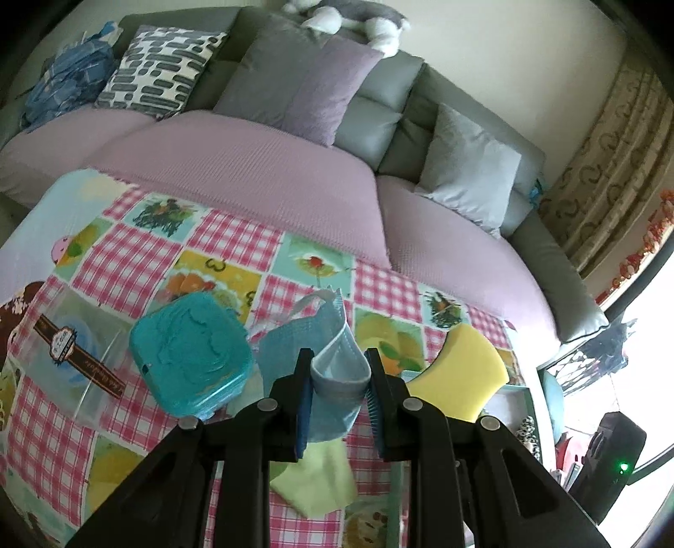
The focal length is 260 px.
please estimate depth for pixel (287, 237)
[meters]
It's 0.396 meters away.
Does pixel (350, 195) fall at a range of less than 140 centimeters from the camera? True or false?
True.
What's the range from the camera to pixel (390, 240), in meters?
Looks like 0.596 meters.
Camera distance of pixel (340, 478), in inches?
The depth is 8.3 inches.
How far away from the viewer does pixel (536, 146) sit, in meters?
Approximately 0.891 meters.
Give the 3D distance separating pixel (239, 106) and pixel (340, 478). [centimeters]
About 92.6 centimeters apart.
